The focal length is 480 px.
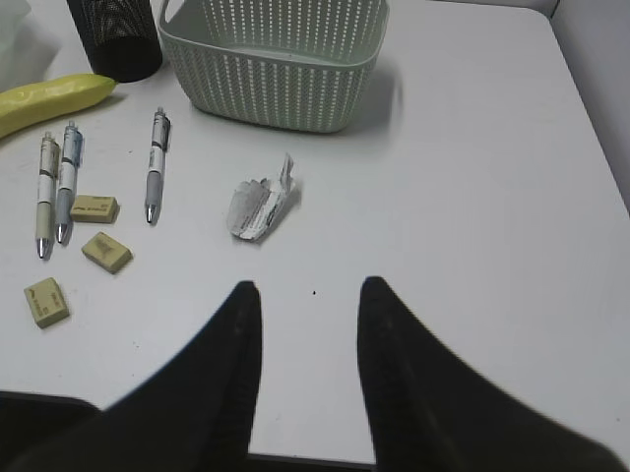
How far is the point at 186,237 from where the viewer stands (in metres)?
0.398

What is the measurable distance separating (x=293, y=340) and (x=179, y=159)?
0.207 meters

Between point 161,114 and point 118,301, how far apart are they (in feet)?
0.665

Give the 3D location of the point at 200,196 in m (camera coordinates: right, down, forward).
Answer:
(-0.103, -0.019, 0.425)

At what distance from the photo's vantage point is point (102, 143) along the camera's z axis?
458 mm

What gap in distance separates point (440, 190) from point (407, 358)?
14.84 inches

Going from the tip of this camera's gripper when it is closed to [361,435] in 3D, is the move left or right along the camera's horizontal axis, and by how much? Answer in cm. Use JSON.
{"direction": "right", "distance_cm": 3.0}

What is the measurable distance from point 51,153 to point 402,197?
321 millimetres

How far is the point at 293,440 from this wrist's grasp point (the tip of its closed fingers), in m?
0.223

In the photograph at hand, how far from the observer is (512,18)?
0.630 metres

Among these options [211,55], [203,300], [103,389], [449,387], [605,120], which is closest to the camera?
[449,387]

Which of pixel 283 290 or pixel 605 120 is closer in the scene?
pixel 283 290

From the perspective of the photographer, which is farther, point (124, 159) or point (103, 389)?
point (124, 159)

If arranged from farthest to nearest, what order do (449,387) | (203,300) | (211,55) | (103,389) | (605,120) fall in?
(605,120), (211,55), (203,300), (103,389), (449,387)

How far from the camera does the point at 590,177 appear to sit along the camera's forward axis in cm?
46.2

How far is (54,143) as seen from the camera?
455 millimetres

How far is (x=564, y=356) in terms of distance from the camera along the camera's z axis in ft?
1.156

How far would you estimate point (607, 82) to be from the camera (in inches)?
20.70

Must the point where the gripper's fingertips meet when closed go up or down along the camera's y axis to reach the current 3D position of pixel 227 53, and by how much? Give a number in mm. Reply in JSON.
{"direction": "up", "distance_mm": 164}

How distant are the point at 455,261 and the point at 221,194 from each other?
8.18 inches

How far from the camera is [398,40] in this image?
58.6 centimetres

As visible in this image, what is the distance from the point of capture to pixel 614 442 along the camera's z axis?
0.318 m

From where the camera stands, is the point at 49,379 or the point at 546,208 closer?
the point at 49,379

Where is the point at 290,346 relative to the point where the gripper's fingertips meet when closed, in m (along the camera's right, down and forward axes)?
(-0.018, 0.067, 0.226)

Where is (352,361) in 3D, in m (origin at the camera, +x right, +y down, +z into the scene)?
(0.025, 0.102, 0.343)

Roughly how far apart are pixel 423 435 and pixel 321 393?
280mm

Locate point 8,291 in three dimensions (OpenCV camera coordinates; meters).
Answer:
(-0.230, 0.055, 0.362)
